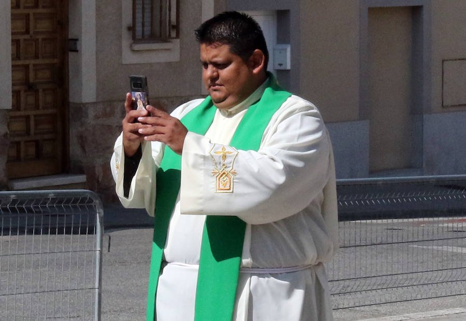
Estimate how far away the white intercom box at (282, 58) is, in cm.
3025.9
